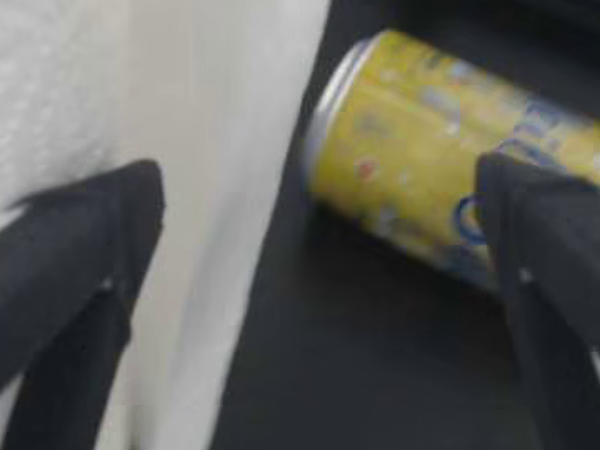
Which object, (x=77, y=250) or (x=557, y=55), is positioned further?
(x=557, y=55)

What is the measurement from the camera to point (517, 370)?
0.37 meters

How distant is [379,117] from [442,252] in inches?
2.03

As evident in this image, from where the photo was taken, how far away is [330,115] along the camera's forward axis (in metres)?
0.36

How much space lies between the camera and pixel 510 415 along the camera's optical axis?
355 mm

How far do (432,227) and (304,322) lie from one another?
5.5cm

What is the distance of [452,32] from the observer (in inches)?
19.28

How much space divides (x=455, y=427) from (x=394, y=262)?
0.229 feet

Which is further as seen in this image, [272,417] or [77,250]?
[272,417]

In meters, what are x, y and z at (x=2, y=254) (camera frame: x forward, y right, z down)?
(0.084, -0.024, 0.002)

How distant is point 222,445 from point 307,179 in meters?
0.10

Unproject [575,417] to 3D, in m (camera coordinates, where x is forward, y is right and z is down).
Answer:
(0.099, 0.025, 0.018)

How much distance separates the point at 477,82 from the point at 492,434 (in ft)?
0.39

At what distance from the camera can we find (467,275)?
371 millimetres

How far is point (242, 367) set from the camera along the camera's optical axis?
35.1cm

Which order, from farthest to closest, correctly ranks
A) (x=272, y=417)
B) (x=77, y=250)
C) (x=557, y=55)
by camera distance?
(x=557, y=55)
(x=272, y=417)
(x=77, y=250)

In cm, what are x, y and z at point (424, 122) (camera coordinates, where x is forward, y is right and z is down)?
(35.3, 4.1, -3.4)

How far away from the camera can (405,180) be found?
355mm

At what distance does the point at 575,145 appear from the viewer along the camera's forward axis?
350 millimetres

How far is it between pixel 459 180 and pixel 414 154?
0.057 feet

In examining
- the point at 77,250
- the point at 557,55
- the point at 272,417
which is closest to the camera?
the point at 77,250

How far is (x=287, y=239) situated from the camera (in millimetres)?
391

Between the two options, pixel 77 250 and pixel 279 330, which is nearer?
pixel 77 250
